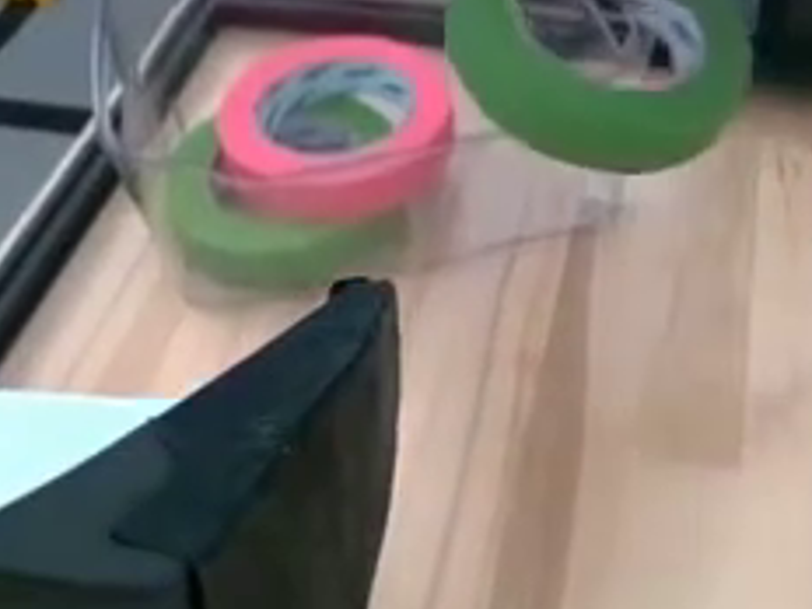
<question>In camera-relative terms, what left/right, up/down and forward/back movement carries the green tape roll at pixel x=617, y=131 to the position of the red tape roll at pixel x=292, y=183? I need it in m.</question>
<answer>left: 0.145 m, then down: 0.024 m, then forward: 0.135 m</answer>
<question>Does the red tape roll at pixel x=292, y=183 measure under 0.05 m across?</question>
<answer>no</answer>
